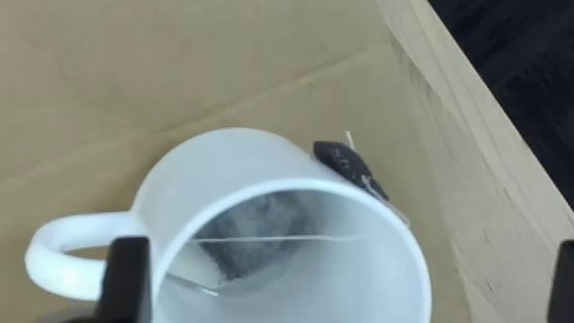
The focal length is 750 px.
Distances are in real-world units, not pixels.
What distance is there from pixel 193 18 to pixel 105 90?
1.58 inches

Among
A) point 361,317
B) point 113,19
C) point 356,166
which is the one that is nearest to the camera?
point 361,317

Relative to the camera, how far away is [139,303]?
12.6cm

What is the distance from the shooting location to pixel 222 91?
0.271 metres

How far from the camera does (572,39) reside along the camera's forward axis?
1.395m

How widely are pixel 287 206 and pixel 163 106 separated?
5.8cm

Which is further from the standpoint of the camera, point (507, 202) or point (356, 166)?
point (507, 202)

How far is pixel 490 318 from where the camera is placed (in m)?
0.418

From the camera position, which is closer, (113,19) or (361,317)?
(361,317)

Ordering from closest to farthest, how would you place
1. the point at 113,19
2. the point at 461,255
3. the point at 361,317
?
the point at 361,317, the point at 113,19, the point at 461,255

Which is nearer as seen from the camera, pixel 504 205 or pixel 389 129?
pixel 389 129

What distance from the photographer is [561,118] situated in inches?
56.10

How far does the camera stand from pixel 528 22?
1.368 metres

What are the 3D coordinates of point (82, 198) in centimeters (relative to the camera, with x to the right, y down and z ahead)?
(-7.5, 1.3, 26.5)

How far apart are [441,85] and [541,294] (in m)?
0.133

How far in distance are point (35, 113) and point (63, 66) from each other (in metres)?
0.019

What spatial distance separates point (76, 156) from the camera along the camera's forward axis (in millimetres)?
262

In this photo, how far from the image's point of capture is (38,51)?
0.251 meters

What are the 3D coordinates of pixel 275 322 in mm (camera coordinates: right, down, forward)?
(-4, 55, 253)

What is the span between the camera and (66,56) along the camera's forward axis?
25.4 centimetres

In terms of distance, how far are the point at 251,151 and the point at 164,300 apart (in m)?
0.054

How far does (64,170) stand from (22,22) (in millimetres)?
53

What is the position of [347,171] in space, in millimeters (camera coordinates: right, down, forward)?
(22, 4, 286)
